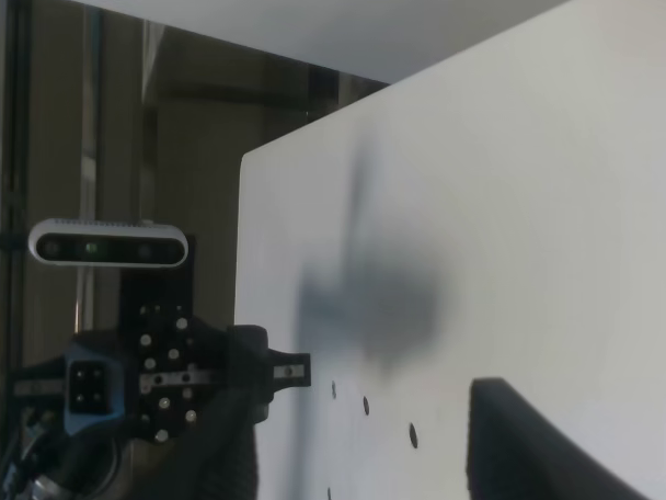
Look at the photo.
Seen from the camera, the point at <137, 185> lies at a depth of 1670 millimetres.
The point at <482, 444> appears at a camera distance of 107 millimetres.
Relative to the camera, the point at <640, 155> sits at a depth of 216 millimetres.
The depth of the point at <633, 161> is 219 millimetres.
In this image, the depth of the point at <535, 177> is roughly 267 millimetres.
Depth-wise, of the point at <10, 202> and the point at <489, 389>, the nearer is the point at <489, 389>.
